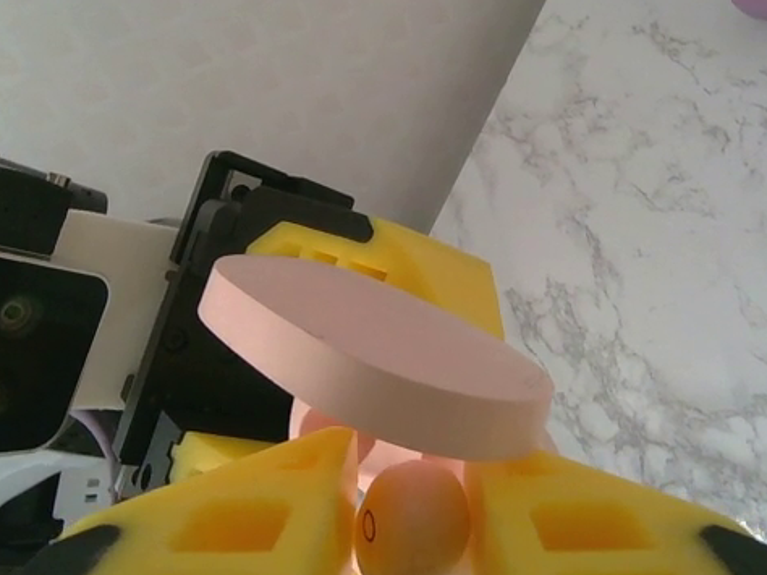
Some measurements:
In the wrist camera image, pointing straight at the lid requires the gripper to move up.
